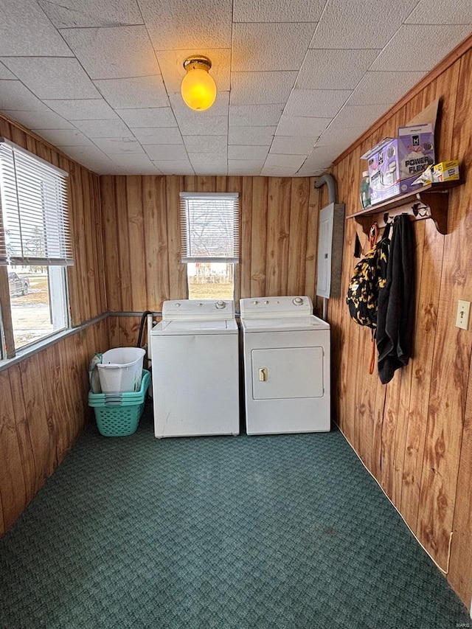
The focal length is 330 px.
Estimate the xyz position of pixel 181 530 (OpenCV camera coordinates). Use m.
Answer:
(-0.28, 1.13, 1.74)

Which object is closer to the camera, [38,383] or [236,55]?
[236,55]

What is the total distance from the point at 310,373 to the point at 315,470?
0.72 meters

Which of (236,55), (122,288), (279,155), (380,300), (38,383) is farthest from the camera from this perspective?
(122,288)

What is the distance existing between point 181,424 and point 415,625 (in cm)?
180

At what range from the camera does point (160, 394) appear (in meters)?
2.63

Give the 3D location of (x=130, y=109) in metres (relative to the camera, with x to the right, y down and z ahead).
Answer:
(-0.56, -1.09, 1.77)

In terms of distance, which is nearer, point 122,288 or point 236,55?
point 236,55

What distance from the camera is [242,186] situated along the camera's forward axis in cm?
314

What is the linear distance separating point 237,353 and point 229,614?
5.18 feet

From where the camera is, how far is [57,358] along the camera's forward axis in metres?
2.31

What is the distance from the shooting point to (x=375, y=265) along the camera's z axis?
6.07 ft

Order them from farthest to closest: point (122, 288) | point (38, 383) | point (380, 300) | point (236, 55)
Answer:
point (122, 288) > point (38, 383) > point (380, 300) > point (236, 55)

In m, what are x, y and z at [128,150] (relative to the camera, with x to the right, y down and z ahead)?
(-0.78, -1.19, 2.42)

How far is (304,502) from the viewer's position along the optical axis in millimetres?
1930

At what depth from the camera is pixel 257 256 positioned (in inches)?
128

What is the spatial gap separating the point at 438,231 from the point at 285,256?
6.10ft

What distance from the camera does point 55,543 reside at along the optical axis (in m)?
1.66

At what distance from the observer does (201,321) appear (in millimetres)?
3000

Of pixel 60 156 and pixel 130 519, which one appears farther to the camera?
pixel 60 156

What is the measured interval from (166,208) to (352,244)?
68.3 inches

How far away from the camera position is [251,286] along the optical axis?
3291 mm

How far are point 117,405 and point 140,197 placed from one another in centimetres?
188
